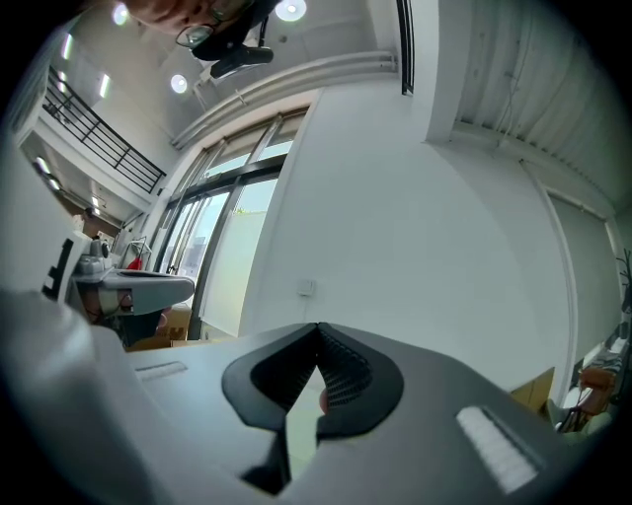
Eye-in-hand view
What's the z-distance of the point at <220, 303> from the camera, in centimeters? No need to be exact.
127 centimeters.
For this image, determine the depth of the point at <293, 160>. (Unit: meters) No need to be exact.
1.14 meters.
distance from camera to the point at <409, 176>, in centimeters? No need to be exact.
79 centimeters.
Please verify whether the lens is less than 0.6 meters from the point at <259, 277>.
Nope.
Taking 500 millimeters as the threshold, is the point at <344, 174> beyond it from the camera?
Yep.
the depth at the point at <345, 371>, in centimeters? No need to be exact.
8 centimeters.
